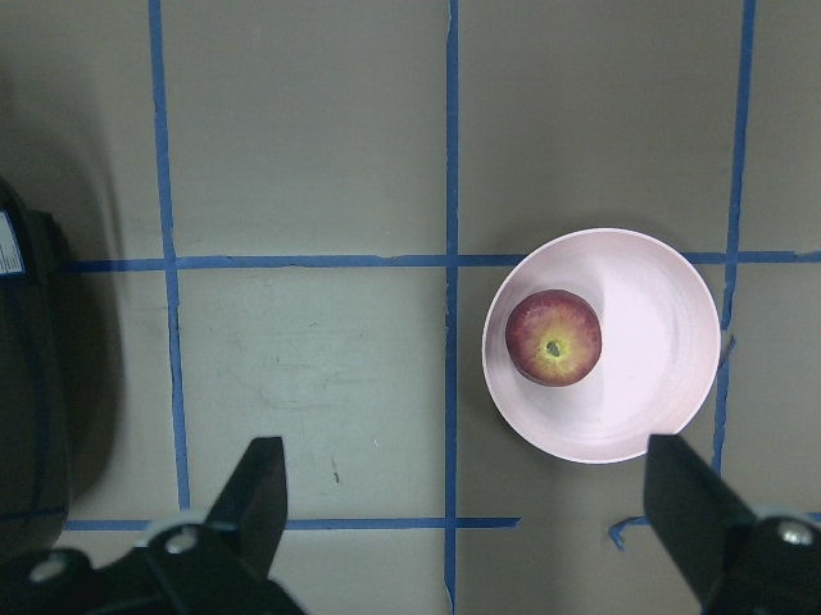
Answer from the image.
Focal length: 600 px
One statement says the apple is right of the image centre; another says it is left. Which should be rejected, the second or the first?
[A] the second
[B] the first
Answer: [A]
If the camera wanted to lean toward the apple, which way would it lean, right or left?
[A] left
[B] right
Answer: [B]
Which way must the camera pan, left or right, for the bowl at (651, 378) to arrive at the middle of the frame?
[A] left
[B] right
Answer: [B]
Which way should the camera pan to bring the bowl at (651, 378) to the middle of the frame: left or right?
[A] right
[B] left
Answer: [A]
